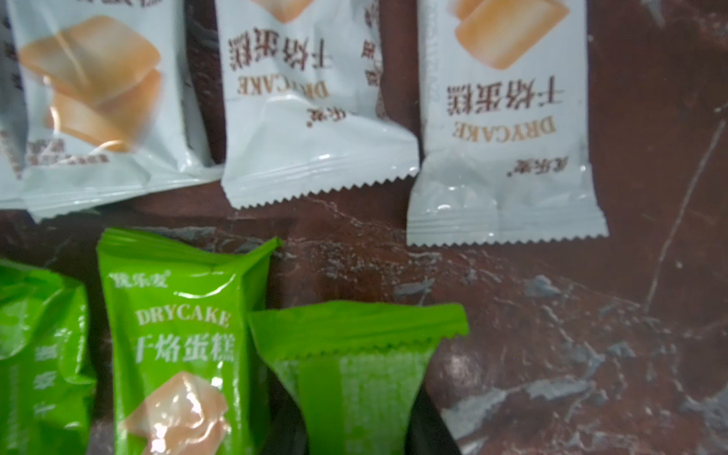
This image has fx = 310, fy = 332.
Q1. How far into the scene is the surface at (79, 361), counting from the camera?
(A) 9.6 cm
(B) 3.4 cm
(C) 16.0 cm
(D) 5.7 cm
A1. (A) 9.6 cm

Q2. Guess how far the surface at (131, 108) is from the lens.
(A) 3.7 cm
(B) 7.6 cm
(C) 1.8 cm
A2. (B) 7.6 cm

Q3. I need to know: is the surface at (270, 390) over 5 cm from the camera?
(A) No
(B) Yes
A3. (B) Yes

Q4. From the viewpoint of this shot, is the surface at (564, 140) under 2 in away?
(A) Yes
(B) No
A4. (B) No

